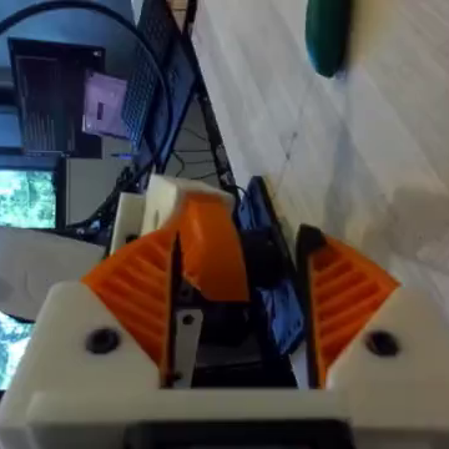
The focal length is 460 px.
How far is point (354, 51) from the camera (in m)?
0.36
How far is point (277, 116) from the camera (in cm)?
49.8
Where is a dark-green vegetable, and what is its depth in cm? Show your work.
Location: (328, 30)
Opposite edges: (305, 37), (348, 39)
Span in the image = √((348 - 305)² + (39 - 37)²) = 43 px
True span ≈ 3.4 cm
Depth = focal length × true span / span in the image = 460 × 3.4 / 43 = 36.4 cm
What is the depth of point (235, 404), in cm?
11.3
